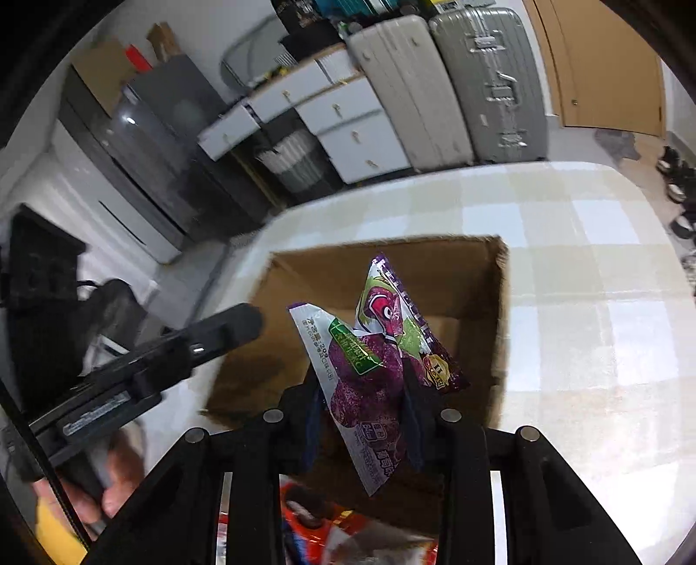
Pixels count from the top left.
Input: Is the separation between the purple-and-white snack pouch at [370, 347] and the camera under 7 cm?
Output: no
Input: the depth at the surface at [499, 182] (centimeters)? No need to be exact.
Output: 34 cm
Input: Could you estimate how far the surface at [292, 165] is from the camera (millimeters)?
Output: 1477 mm
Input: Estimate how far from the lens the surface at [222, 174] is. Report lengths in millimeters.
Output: 1559 mm
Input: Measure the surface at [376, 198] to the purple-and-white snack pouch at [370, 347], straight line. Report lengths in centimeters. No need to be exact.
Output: 41 cm
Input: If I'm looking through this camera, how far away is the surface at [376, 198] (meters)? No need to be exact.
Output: 0.47 m
